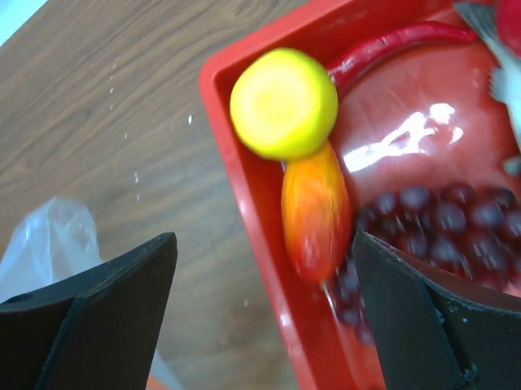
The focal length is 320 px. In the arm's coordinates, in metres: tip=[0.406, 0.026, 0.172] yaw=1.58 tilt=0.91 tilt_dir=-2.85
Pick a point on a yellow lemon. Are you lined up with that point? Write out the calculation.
Yellow lemon: pixel (285, 99)
Spot straight below the gripper: (305, 223)
Gap right in the image: about -0.006 m
Gap up in the image: about 0.080 m
Image right, in the arm's axes = (cos(yaw), sin(yaw)) = (cos(1.58), sin(1.58)) = (-0.009, 1.000)
Image up, in the arm's axes = (-sin(yaw), cos(yaw)) = (-1.000, -0.009)
Move = gap right * image right + gap up * image up = -0.006 * (-0.009, 1.000) + 0.080 * (-1.000, -0.009) = (-0.080, -0.007) m
New position = tip + move = (0.406, 0.026) + (-0.080, -0.007) = (0.326, 0.019) m
Distance to move = sqrt((-0.080)^2 + (-0.007)^2) = 0.080 m
Lined up (within 0.02 m)? 0.080 >= 0.02, so no
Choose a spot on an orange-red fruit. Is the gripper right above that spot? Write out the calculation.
Orange-red fruit: pixel (317, 213)
Spot straight below the gripper: (305, 223)
Gap right in the image: about 0.008 m
Gap up in the image: about 0.007 m
Image right, in the arm's axes = (cos(yaw), sin(yaw)) = (cos(1.58), sin(1.58)) = (-0.009, 1.000)
Image up, in the arm's axes = (-sin(yaw), cos(yaw)) = (-1.000, -0.009)
Move = gap right * image right + gap up * image up = 0.008 * (-0.009, 1.000) + 0.007 * (-1.000, -0.009) = (-0.007, 0.008) m
New position = tip + move = (0.406, 0.026) + (-0.007, 0.008) = (0.399, 0.034) m
Distance to move = sqrt((-0.007)^2 + 0.008^2) = 0.011 m
Lined up (within 0.02 m)? 0.011 < 0.02, so yes
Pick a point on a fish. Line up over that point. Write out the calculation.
Fish: pixel (478, 15)
Spot straight below the gripper: (305, 223)
Gap right in the image: about 0.115 m
Gap up in the image: about 0.147 m
Image right, in the arm's axes = (cos(yaw), sin(yaw)) = (cos(1.58), sin(1.58)) = (-0.009, 1.000)
Image up, in the arm's axes = (-sin(yaw), cos(yaw)) = (-1.000, -0.009)
Move = gap right * image right + gap up * image up = 0.115 * (-0.009, 1.000) + 0.147 * (-1.000, -0.009) = (-0.148, 0.114) m
New position = tip + move = (0.406, 0.026) + (-0.148, 0.114) = (0.258, 0.140) m
Distance to move = sqrt((-0.148)^2 + 0.114^2) = 0.187 m
Lined up to begin with (within 0.02 m)? 0.187 >= 0.02, so no
